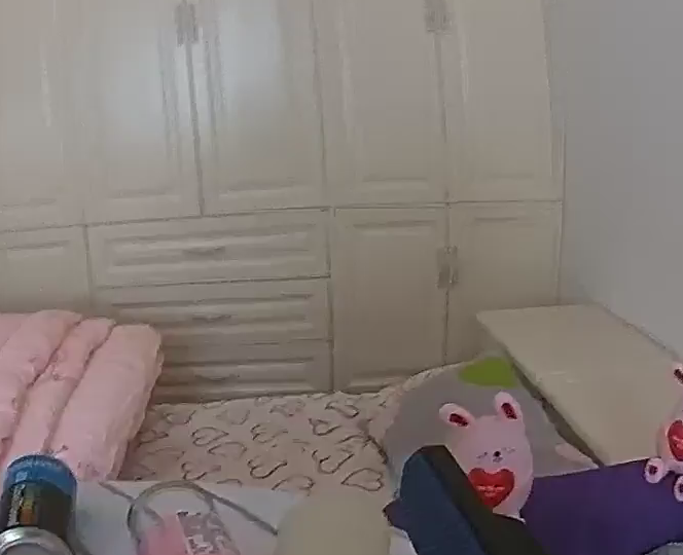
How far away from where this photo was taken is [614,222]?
167.5 cm

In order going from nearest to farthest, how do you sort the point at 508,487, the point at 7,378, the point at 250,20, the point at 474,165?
the point at 508,487 → the point at 7,378 → the point at 250,20 → the point at 474,165

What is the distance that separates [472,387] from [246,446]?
53.4cm

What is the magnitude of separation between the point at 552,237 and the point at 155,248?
132.2 centimetres

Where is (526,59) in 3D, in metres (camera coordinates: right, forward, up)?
(0.631, 1.940, 0.699)

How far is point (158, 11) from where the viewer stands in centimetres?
179.8

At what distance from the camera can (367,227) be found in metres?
2.02

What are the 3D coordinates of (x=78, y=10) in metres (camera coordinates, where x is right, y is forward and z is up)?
(-0.794, 1.762, 0.861)

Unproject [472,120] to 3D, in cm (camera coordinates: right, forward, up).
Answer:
(43.5, 197.4, 49.4)

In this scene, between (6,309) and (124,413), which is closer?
(124,413)

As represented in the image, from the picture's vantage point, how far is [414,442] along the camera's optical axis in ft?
4.05

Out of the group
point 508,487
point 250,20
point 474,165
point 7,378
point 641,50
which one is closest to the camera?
point 508,487

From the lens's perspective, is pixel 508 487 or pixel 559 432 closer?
pixel 508 487

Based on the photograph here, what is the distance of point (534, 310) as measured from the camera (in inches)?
70.11

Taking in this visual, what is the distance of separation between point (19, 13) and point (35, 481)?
1.84 metres

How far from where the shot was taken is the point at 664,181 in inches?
55.13

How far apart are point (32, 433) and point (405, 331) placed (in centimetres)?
133.2

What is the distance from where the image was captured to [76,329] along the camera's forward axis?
4.960ft

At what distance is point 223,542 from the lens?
1.217 feet

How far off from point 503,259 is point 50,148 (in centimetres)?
152.6

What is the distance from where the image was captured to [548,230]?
81.69 inches

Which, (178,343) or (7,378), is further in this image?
(178,343)

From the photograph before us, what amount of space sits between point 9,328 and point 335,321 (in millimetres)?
1032
